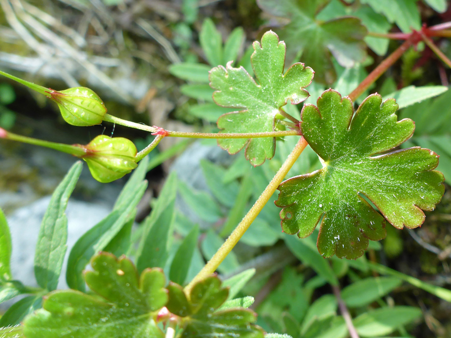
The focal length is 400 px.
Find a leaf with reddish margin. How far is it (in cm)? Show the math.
Position in the image: (358, 176)
Endpoints: (319, 250), (396, 103)
Apparent size = √((396 - 319)² + (250 - 103)²) = 166 px
Real size ≈ 2.3 cm
Depth = focal length × real size / apparent size = 400 × 2.3 / 166 = 5.5 cm
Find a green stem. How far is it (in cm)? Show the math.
Position in the image: (198, 134)
Endpoints: (103, 119), (298, 134)
Apparent size = √((298 - 103)² + (134 - 119)²) = 196 px
Real size ≈ 2.5 cm
Depth = focal length × real size / apparent size = 400 × 2.5 / 196 = 5.1 cm
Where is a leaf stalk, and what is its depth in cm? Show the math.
Position in the image: (248, 217)
Endpoints: (188, 293), (306, 141)
Apparent size = √((306 - 188)² + (293 - 141)²) = 192 px
Real size ≈ 2.6 cm
Depth = focal length × real size / apparent size = 400 × 2.6 / 192 = 5.4 cm
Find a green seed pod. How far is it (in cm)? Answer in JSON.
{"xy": [79, 106], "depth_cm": 5.0}
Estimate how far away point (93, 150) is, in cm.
4.7
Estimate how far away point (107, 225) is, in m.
0.068
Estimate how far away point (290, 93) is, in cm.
5.7
